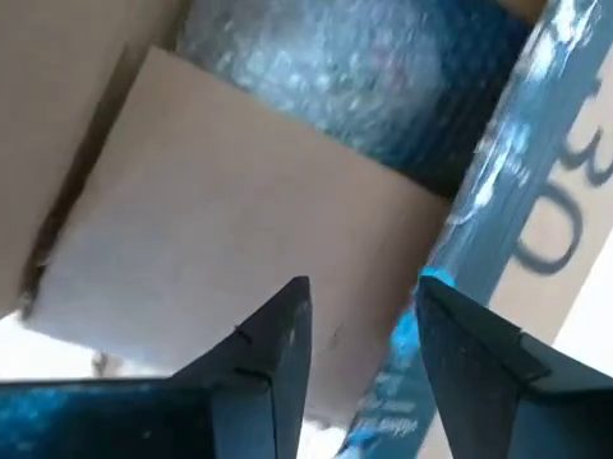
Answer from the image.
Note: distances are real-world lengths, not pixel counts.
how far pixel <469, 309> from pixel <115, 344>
134 mm

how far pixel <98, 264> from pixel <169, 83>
71 mm

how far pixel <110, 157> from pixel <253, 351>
114 mm

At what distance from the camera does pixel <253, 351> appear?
68 mm

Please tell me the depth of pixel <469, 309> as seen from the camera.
80 mm

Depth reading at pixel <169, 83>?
151 mm

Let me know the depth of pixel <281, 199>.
160 mm

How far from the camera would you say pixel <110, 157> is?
152 mm

